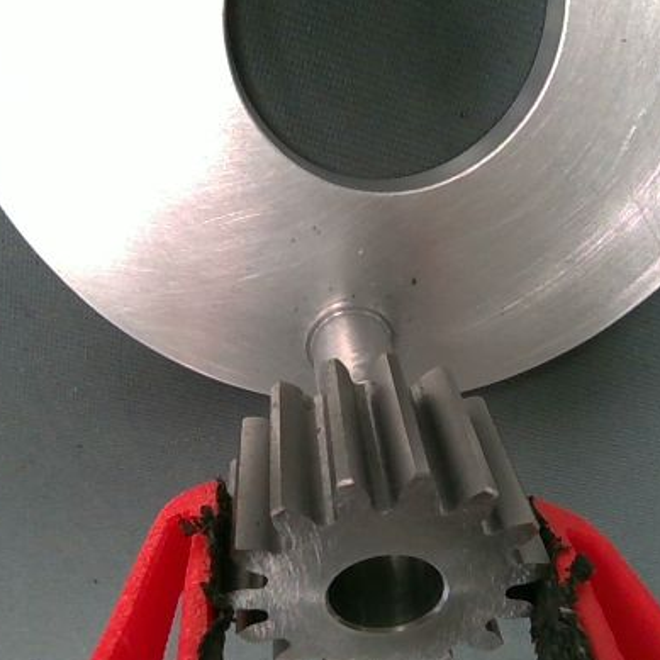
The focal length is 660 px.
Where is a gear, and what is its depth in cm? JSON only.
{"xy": [385, 536], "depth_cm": 7.8}
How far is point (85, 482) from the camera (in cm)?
14.6
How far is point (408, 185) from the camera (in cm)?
11.3
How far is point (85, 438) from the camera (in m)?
0.14
